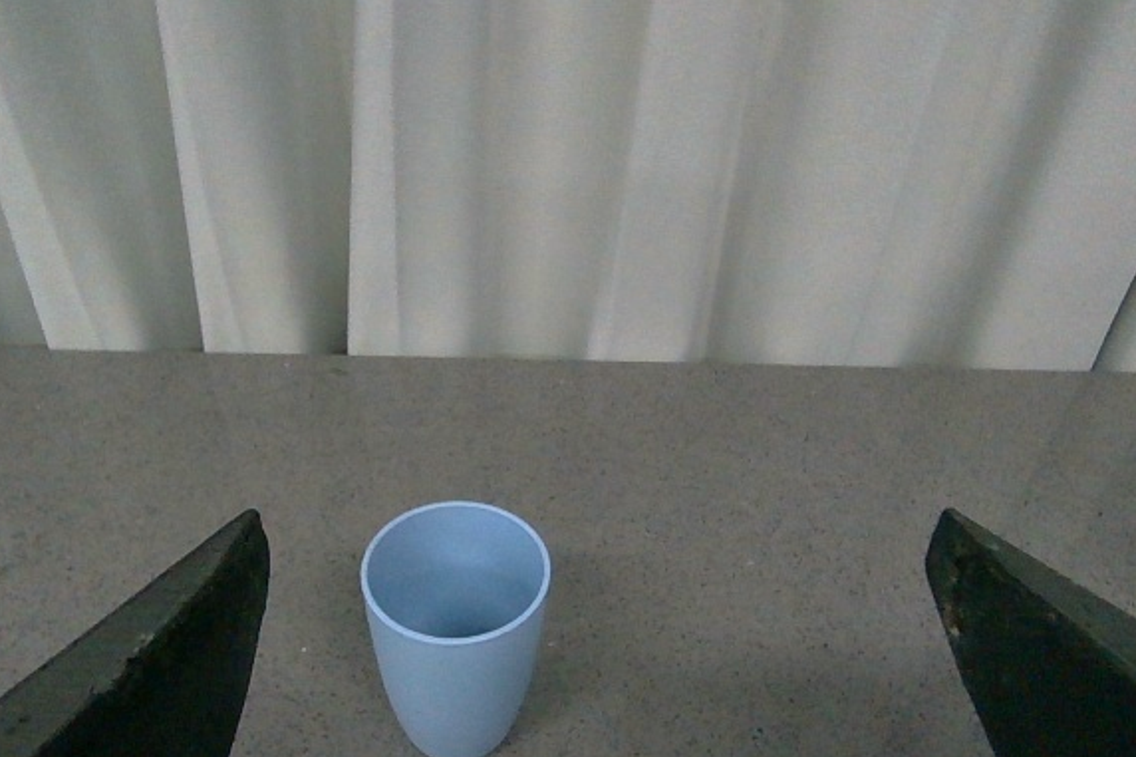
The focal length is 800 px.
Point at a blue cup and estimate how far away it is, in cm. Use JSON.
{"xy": [457, 571], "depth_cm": 37.9}
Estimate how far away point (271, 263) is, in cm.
62.4
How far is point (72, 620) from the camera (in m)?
0.423
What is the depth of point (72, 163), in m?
0.579
